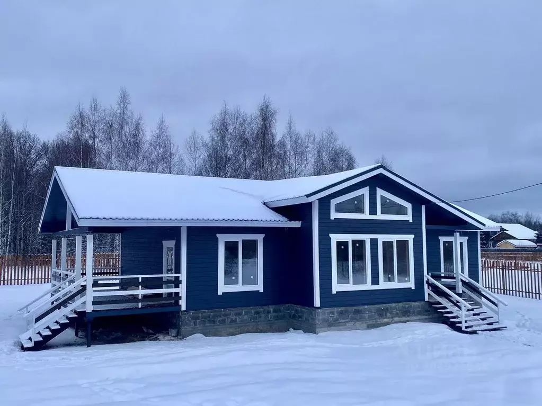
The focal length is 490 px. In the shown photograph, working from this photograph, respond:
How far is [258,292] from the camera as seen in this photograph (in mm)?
13734

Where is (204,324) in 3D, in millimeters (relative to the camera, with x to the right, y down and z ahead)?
(-1724, 3159, 12836)

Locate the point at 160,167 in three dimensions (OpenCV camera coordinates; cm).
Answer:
(-765, -246, 3422)

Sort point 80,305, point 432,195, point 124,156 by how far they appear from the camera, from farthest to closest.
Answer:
point 124,156
point 432,195
point 80,305

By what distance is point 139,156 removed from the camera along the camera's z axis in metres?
32.2

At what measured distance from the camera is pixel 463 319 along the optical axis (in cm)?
1421

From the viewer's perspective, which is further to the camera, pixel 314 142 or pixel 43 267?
pixel 314 142

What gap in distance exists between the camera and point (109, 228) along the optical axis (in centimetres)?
1419

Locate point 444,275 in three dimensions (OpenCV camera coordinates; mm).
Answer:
(5942, 2489, 16906)

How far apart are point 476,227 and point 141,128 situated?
23.4 meters

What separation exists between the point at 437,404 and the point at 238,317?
22.4 feet

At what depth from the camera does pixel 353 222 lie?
1409cm

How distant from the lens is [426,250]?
56.8ft

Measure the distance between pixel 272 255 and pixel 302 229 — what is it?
45.2 inches

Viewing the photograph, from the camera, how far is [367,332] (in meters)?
13.5

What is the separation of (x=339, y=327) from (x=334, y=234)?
2.58m

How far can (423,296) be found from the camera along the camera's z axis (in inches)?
597

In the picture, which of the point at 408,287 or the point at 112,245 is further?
the point at 112,245

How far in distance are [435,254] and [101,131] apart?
2335 cm

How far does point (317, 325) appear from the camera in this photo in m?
13.2

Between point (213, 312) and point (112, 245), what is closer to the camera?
point (213, 312)

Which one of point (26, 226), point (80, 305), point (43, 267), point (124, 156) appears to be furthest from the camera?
point (26, 226)

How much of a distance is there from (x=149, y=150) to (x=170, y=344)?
23408 mm
